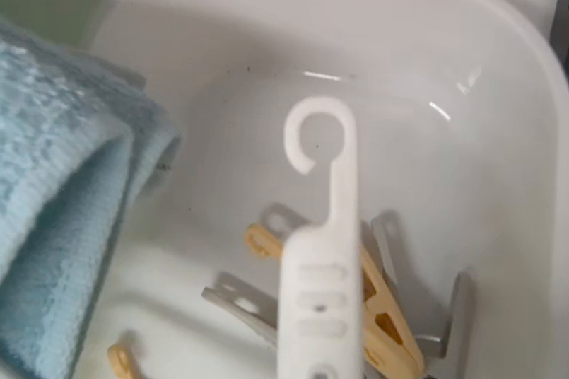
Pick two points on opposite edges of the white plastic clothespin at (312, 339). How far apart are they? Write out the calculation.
Real span ~ 1.4 cm
Endpoints: (279, 339), (361, 340)
Apparent span = sqrt((361 - 279)**2 + (340 - 339)**2) = 82 px
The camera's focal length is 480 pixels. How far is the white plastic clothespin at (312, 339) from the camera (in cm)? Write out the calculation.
Distance from the camera = focal length * real span / apparent span = 480 * 1.4 / 82 = 8.2 cm
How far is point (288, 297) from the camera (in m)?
0.08
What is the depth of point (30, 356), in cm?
10.4
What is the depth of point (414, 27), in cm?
18.4
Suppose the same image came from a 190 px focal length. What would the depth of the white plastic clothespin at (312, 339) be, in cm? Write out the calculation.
Distance from the camera = focal length * real span / apparent span = 190 * 1.4 / 82 = 3.2 cm
